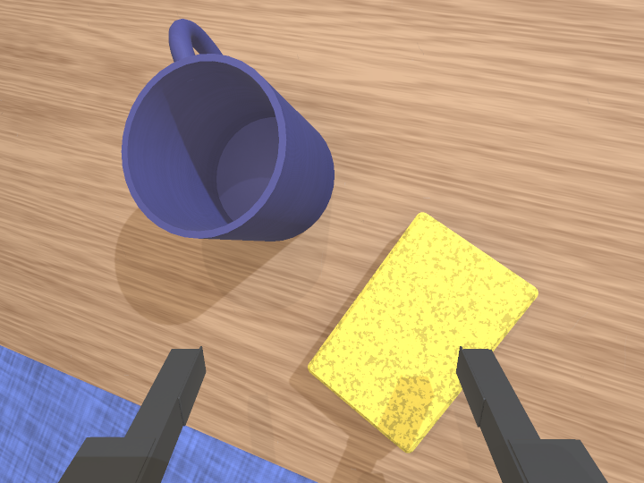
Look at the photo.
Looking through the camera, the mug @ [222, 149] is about 25.0 centimeters away.
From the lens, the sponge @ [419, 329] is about 20.0 centimeters away.
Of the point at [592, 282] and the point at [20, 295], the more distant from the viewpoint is the point at [20, 295].
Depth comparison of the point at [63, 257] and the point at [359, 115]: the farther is the point at [63, 257].
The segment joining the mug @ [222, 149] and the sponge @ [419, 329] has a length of 15.2 centimeters.
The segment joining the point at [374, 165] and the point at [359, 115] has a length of 3.0 centimeters.
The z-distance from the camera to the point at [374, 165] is 23.1 centimeters.
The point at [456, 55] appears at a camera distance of 22.1 centimeters.
